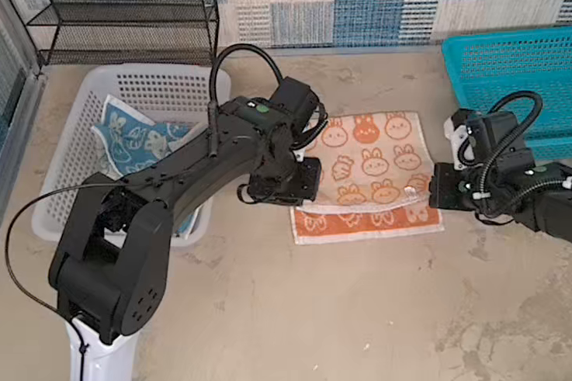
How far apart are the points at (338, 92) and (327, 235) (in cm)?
31.8
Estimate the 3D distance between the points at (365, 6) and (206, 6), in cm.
31.7
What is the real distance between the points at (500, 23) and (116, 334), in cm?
99.9
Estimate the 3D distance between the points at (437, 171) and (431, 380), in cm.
29.2
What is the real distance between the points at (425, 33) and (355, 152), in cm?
34.7
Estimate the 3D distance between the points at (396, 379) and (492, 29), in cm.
73.6
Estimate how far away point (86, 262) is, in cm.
53.4
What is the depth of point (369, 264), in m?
0.949
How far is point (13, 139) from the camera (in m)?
1.159
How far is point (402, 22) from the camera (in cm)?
122.5
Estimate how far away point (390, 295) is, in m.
0.932
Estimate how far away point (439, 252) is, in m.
0.951
